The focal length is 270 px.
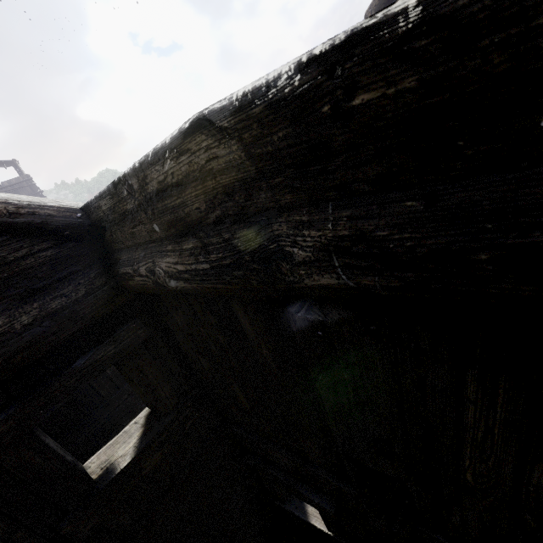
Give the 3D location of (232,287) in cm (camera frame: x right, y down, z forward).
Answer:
(-19, 8, 131)

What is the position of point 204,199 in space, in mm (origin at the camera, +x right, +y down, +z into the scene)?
(-283, -305, 1154)

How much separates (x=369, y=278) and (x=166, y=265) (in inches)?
44.7

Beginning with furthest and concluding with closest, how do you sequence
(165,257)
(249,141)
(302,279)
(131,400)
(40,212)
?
(131,400), (40,212), (165,257), (302,279), (249,141)

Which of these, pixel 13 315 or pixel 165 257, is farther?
pixel 13 315

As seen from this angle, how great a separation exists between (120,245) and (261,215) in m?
1.47

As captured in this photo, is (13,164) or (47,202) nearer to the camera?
(47,202)

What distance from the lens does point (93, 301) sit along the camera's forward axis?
85.3 inches

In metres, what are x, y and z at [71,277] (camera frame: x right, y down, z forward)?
(-1.54, 0.05, 2.09)

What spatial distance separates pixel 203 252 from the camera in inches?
51.1

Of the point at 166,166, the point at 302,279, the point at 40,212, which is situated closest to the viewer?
the point at 302,279

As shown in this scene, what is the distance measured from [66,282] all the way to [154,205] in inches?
48.9

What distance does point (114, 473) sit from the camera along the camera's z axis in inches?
97.7

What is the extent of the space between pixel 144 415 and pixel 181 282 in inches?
92.0

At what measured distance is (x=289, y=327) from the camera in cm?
153

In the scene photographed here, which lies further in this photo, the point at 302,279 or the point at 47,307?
the point at 47,307

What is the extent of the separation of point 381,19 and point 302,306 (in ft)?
3.24

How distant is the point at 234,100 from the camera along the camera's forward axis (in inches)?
33.1

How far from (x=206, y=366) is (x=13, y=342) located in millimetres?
1473

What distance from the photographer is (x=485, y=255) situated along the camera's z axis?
0.64 m

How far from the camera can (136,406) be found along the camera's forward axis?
487 cm

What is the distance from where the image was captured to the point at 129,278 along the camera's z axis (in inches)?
81.0

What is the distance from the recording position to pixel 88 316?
216 cm
